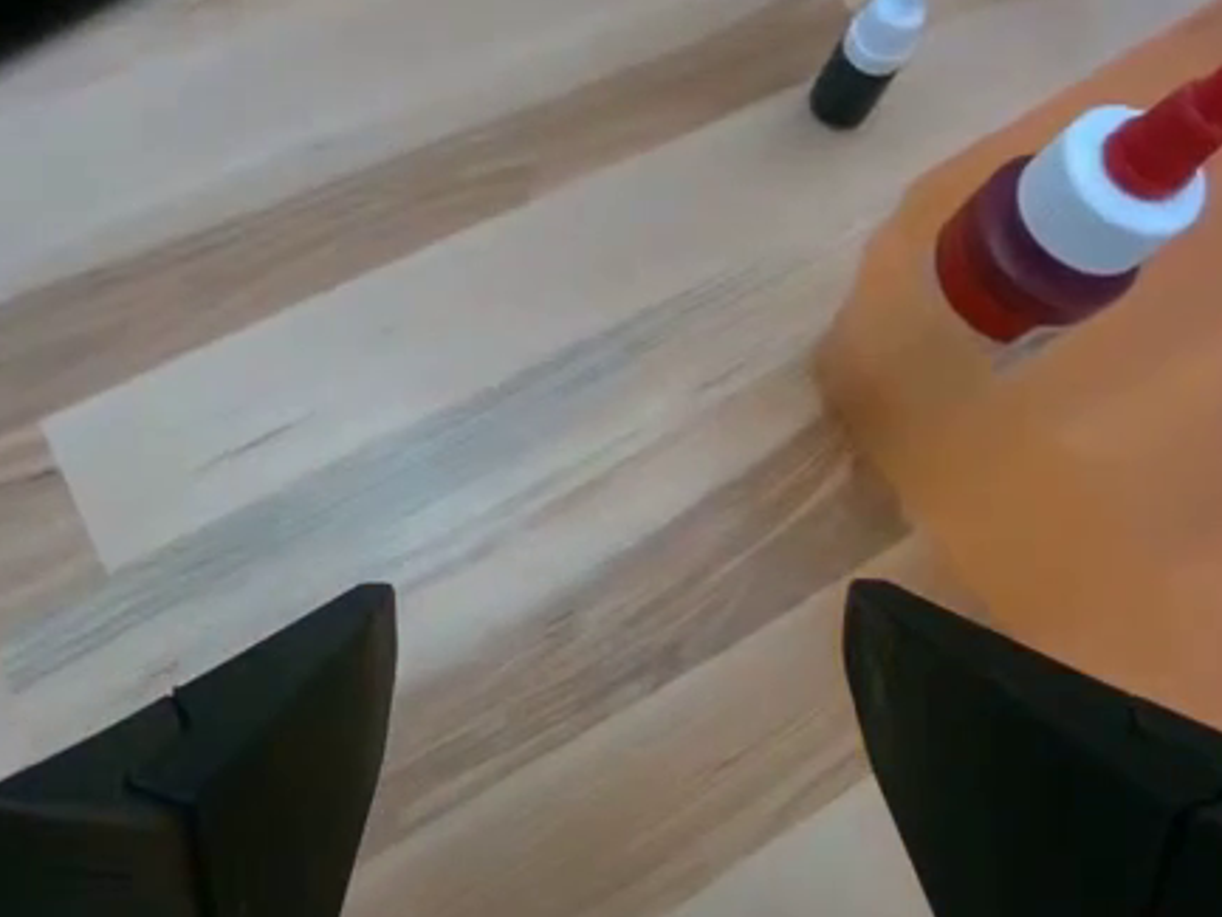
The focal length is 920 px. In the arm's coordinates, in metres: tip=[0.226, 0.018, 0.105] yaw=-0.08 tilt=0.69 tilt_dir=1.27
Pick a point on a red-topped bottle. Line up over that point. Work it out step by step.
Red-topped bottle: at (1051, 238)
Going straight down, the gripper lands at: (506, 702)
Gap right in the picture ≈ 0.097 m
Gap up in the picture ≈ 0.083 m
Picture right, in the arm's axes = (cos(yaw), sin(yaw)) = (cos(-0.08), sin(-0.08)) = (0.997, -0.080)
Picture up, in the arm's axes = (-sin(yaw), cos(yaw)) = (0.080, 0.997)
Move = gap right × picture right + gap up × picture up = 0.097 × (0.997, -0.080) + 0.083 × (0.080, 0.997) = (0.103, 0.075) m
New position = tip + move = (0.226, 0.018) + (0.103, 0.075) = (0.329, 0.093) m
Distance to move = √(0.103² + 0.075²) = 0.127 m
Already lined up (within 0.02 m)? 0.127 ≥ 0.02, so no
